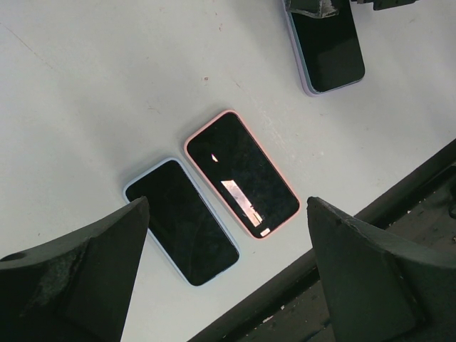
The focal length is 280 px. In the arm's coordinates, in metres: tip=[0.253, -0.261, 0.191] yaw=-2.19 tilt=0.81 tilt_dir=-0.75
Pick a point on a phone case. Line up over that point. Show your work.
Phone case: pixel (135, 179)
Spot straight below the gripper: (208, 177)
Error right in the picture ≈ -0.080 m
Error up in the picture ≈ -0.002 m
Picture right, in the arm's axes = (cos(yaw), sin(yaw)) = (cos(-2.19), sin(-2.19)) = (-0.580, -0.814)
Picture up, in the arm's axes = (-sin(yaw), cos(yaw)) = (0.814, -0.580)
Move = error right × picture right + error up × picture up = -0.080 × (-0.580, -0.814) + (-0.002) × (0.814, -0.580) = (0.045, 0.066) m
New position = tip + move = (0.253, -0.261) + (0.045, 0.066) = (0.298, -0.195) m
Distance to move = √(0.045² + 0.066²) = 0.080 m
Lined up before the move (within 0.02 m)? 0.080 ≥ 0.02, so no
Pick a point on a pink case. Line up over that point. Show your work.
Pink case: pixel (230, 110)
Spot straight below the gripper: (208, 177)
Error right in the picture ≈ 0.026 m
Error up in the picture ≈ 0.075 m
Picture right, in the arm's axes = (cos(yaw), sin(yaw)) = (cos(-2.19), sin(-2.19)) = (-0.580, -0.814)
Picture up, in the arm's axes = (-sin(yaw), cos(yaw)) = (0.814, -0.580)
Move = error right × picture right + error up × picture up = 0.026 × (-0.580, -0.814) + 0.075 × (0.814, -0.580) = (0.046, -0.065) m
New position = tip + move = (0.253, -0.261) + (0.046, -0.065) = (0.299, -0.326) m
Distance to move = √(0.046² + (-0.065)²) = 0.080 m
Lined up before the move (within 0.02 m)? 0.080 ≥ 0.02, so no
